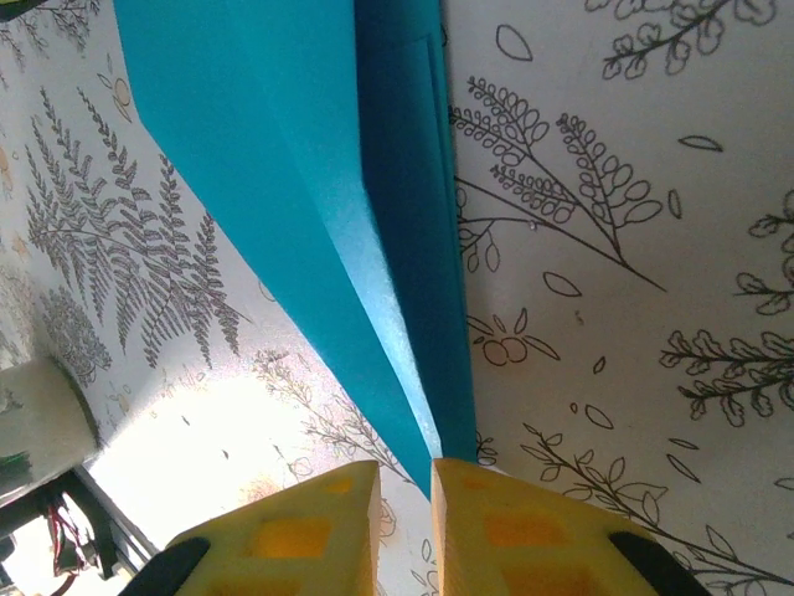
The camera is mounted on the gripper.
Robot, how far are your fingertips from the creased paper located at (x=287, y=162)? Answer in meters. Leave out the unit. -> 0.068
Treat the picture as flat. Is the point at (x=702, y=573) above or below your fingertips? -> below
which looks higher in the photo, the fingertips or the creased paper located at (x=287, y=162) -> the creased paper located at (x=287, y=162)
